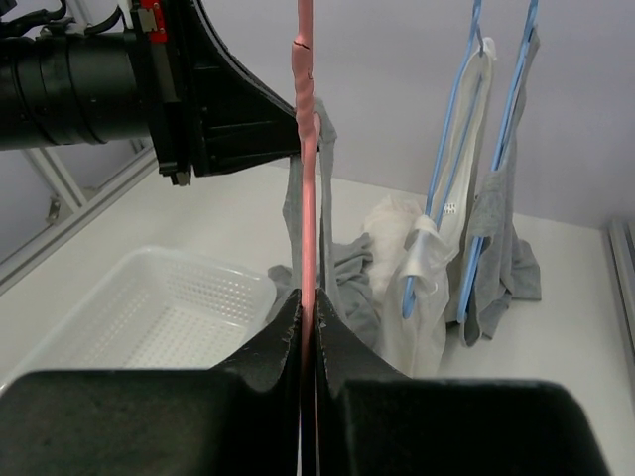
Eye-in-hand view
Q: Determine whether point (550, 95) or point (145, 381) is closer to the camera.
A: Point (145, 381)
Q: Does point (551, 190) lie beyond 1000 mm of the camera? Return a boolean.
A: False
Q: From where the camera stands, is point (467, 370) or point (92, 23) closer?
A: Point (467, 370)
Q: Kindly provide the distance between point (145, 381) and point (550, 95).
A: Approximately 716 mm
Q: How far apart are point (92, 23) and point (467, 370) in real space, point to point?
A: Approximately 1009 mm
